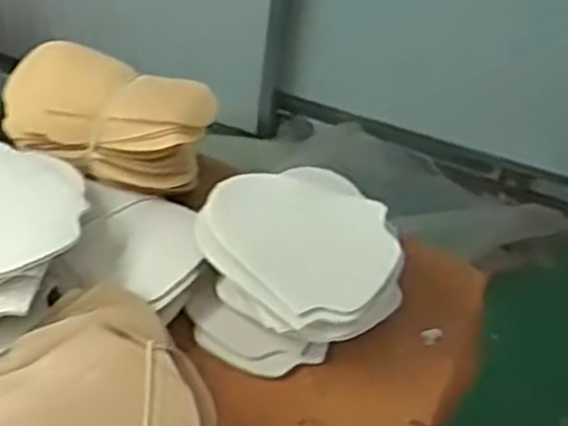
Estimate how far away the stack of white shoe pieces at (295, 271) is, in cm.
53.9
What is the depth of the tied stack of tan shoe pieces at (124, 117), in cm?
59.9
